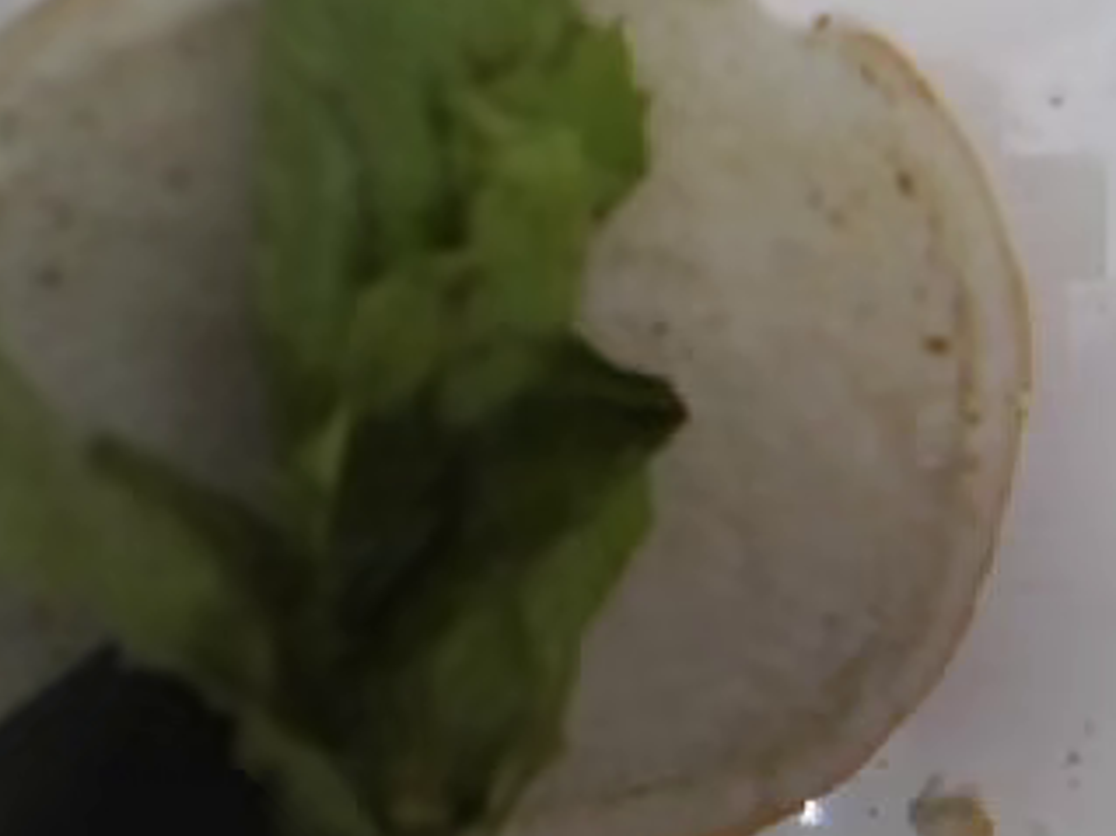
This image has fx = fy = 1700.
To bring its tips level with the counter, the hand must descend 0.036m.
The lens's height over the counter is 0.141m.
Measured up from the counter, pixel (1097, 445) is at 0.000m.
